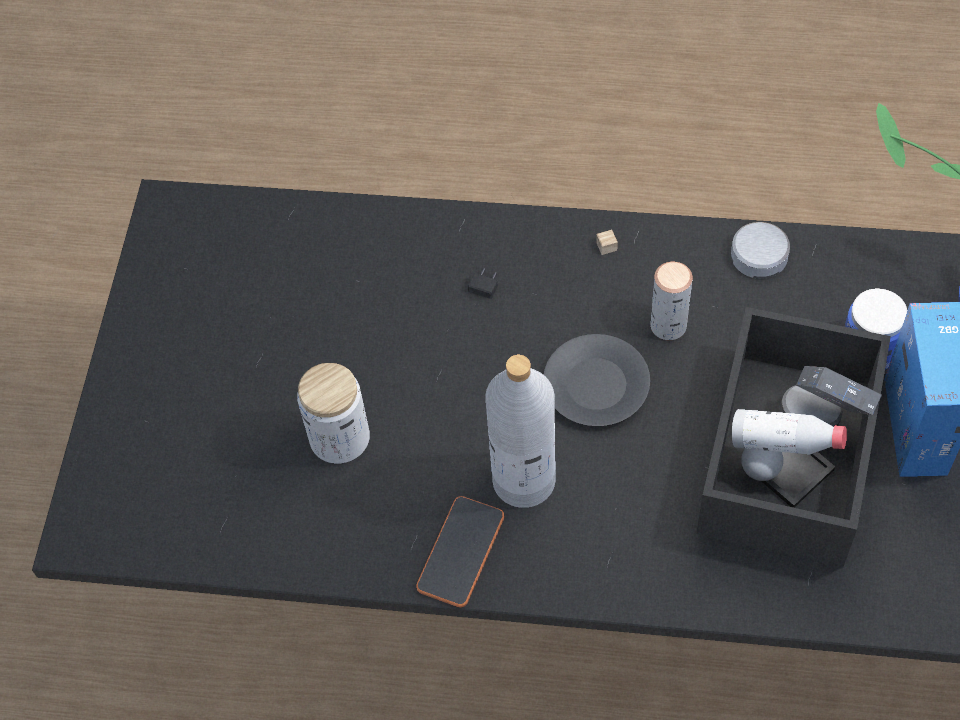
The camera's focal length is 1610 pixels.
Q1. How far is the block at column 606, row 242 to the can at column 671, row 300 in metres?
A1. About 0.20m, straight-line.

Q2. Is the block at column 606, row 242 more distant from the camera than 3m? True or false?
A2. false

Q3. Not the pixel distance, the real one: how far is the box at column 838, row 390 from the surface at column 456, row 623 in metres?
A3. Approximately 0.95m.

